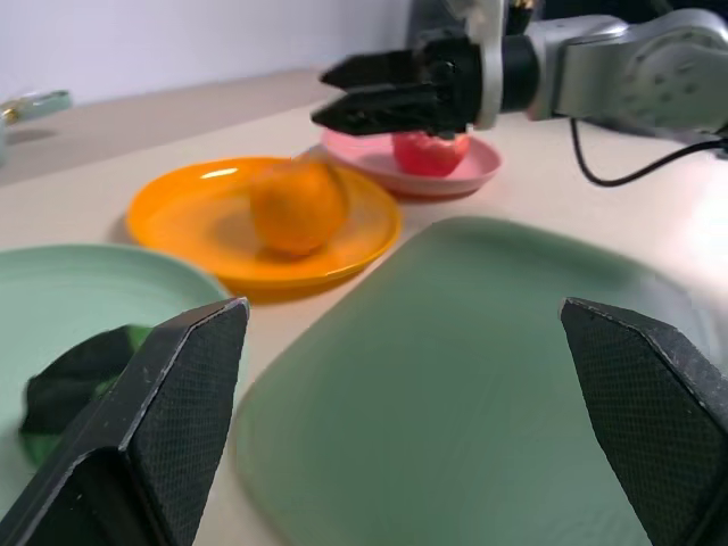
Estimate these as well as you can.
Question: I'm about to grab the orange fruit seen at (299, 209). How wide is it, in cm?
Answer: 6.2 centimeters

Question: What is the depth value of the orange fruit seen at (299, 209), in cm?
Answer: 28.3 centimeters

